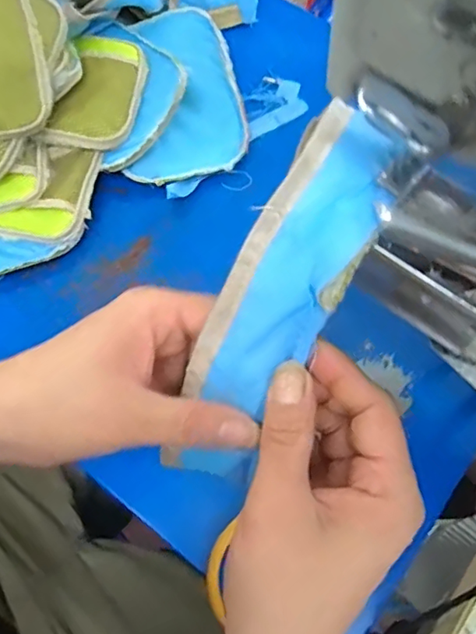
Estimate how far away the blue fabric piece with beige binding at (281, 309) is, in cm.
25.4
